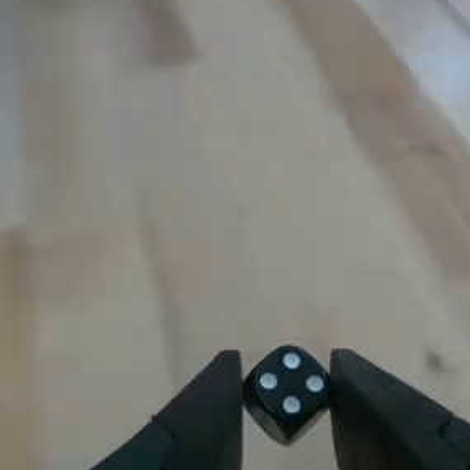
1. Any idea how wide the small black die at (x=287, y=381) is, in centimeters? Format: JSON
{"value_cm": 1.6}
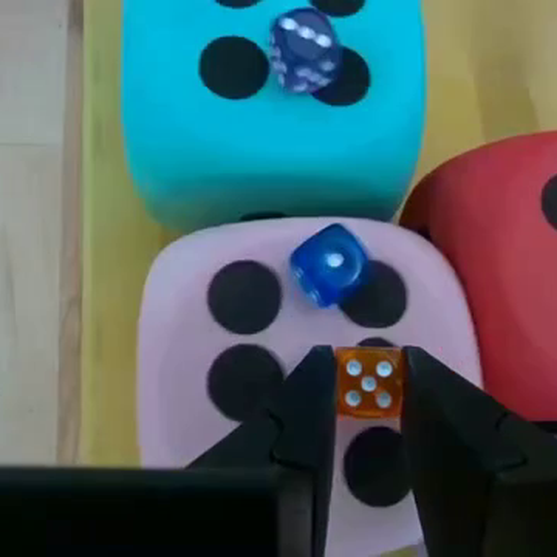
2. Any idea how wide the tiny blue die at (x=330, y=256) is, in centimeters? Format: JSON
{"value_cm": 1.6}
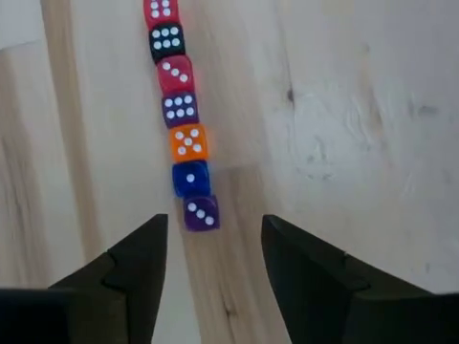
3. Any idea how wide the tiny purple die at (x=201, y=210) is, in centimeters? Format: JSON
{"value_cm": 1.3}
